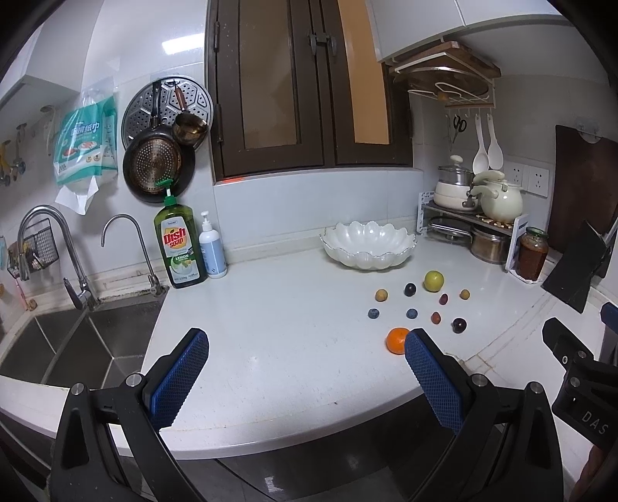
Q: Distance from the surface at (251,86) to the surface at (193,135) (meters)?
A: 0.291 m
Q: The green dish soap bottle at pixel (180,247) is how far from the camera (meters)?
A: 0.559 m
Q: Which one is more in the foreground, the surface at (438,247) or the surface at (251,86)?
A: The surface at (251,86)
